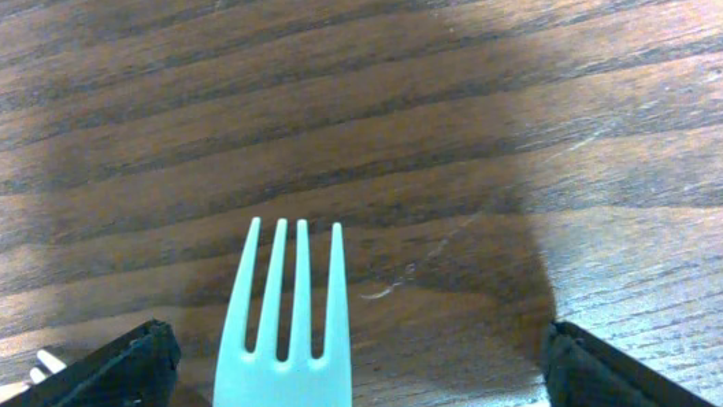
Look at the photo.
**Relative to the claw's center line in the wrist camera, how far up or down is the fork at <278, 396>?**
Down by 7 millimeters

**For alignment with the fork at <278, 396>, what lateral step should the arm take?**
Left by 15 millimeters

